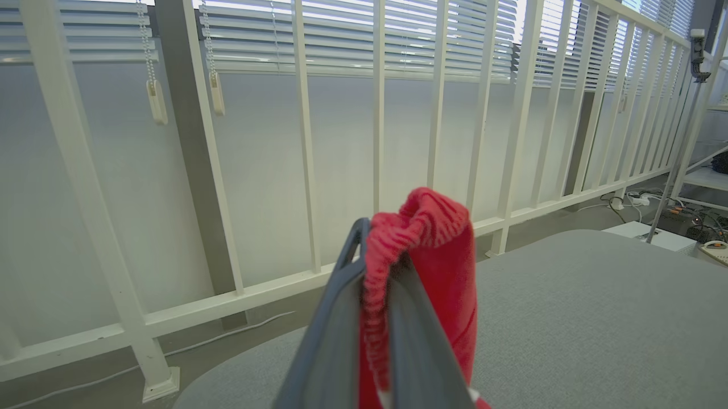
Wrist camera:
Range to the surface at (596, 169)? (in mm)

It's 1394 mm away.

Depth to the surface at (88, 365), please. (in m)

It's about 0.650 m away.

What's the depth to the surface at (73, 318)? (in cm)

It's roughly 67.4 cm from the lens.

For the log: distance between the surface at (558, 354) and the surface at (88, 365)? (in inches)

They're about 39.4 in apart.

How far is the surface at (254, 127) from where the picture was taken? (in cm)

Roughly 74.4 cm from the viewpoint.

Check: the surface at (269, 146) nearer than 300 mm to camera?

no

